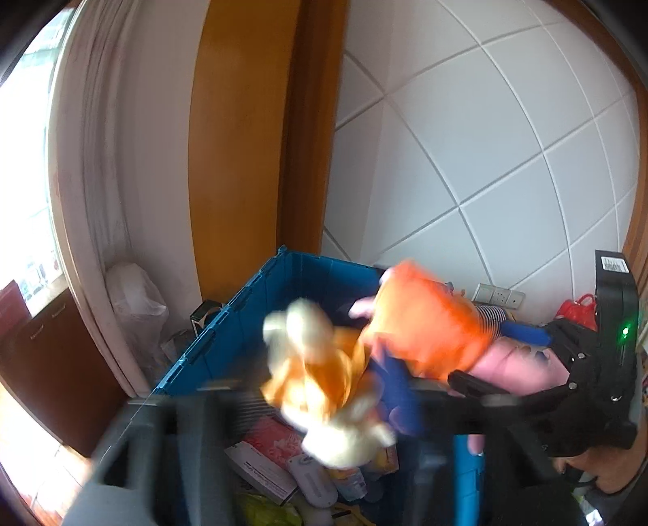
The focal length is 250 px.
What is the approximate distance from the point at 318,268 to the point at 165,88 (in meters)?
0.957

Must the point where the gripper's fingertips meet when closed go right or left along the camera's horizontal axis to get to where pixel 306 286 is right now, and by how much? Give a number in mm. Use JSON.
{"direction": "left", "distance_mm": 39}

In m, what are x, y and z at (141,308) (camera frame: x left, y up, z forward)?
(0.762, -0.148, 0.835)

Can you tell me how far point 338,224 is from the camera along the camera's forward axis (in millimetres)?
812

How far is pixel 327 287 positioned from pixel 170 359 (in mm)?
1051

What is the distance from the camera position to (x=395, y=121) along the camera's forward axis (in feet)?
2.043

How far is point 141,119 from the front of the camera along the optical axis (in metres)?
0.698

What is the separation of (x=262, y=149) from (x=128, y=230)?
36.15 inches

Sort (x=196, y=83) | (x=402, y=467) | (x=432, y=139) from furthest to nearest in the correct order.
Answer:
(x=432, y=139) > (x=196, y=83) > (x=402, y=467)

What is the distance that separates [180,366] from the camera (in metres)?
0.257

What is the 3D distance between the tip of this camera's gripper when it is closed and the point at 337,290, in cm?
46.2

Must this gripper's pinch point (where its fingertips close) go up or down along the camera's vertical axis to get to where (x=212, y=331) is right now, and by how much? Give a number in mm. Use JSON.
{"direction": "down", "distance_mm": 47}

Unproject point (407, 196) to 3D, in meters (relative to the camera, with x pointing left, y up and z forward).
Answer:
(-0.266, 0.242, 0.730)

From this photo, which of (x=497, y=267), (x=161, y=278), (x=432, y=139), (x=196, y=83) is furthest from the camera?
(x=161, y=278)

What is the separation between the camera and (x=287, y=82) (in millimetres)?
481

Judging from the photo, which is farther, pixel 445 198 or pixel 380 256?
pixel 380 256

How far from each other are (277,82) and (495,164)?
0.700 m

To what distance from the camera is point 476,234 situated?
2.427 feet

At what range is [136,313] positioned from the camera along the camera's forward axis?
82.4 centimetres

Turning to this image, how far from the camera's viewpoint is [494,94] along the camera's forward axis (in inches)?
19.43

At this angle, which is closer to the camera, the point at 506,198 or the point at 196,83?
the point at 196,83

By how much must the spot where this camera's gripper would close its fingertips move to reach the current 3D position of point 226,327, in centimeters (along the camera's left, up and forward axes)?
(14.5, -4.6, 21.9)

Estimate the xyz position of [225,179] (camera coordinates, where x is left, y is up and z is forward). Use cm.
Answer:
(27.3, 26.5, 62.8)

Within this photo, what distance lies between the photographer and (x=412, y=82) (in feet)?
1.800

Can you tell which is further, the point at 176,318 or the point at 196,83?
the point at 176,318

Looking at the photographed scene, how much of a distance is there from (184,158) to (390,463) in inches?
44.26

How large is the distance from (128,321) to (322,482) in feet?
3.276
